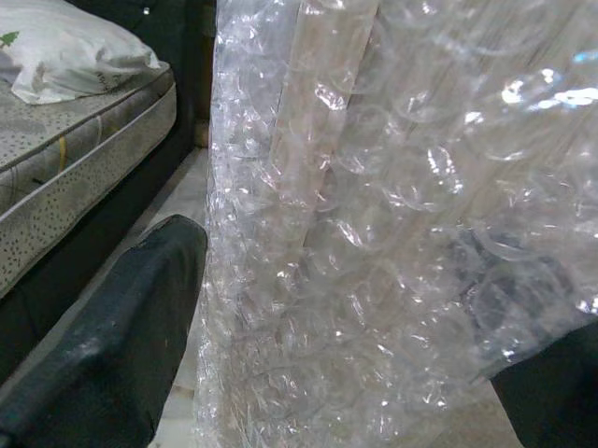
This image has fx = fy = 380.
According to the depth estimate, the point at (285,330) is 0.103 meters from the camera.
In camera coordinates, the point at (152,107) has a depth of 1.060 meters.
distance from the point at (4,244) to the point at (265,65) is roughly 0.735 meters
